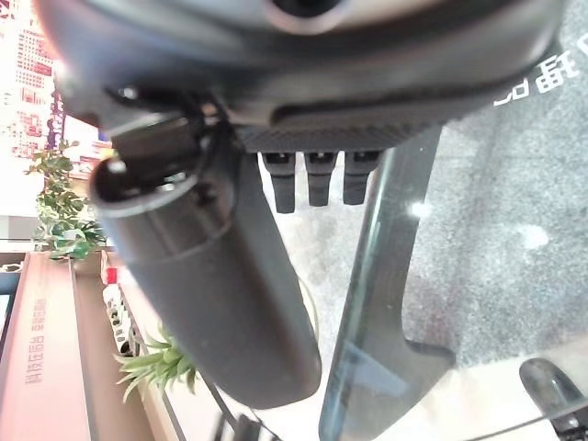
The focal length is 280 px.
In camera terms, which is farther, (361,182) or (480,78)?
(361,182)

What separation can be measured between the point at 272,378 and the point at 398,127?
0.245ft

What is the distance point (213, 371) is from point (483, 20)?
9.2 cm

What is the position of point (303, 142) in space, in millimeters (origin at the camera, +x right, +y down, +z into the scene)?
(3, -20, 65)

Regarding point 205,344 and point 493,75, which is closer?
point 493,75

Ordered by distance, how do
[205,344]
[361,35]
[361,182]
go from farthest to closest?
1. [361,182]
2. [205,344]
3. [361,35]

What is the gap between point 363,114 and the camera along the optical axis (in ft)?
0.17

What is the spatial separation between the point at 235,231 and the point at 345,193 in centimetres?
10.8

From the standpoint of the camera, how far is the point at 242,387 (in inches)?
3.23

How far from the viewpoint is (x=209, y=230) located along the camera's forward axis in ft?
0.17

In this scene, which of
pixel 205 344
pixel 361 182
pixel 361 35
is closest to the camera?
pixel 361 35

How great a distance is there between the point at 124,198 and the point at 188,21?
0.098ft

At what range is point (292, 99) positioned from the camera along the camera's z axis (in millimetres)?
48

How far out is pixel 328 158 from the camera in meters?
0.13

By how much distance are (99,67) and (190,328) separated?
53 millimetres

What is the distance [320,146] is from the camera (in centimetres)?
6.8

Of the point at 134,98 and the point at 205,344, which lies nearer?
the point at 134,98

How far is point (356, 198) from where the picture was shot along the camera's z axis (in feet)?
0.51

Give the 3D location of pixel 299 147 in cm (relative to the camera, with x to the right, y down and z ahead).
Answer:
(0.2, -2.0, 6.8)

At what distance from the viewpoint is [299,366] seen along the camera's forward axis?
0.273 ft

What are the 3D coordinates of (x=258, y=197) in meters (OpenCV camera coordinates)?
(-0.008, -0.008, 0.066)

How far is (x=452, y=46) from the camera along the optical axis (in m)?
0.04

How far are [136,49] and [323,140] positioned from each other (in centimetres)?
3.8
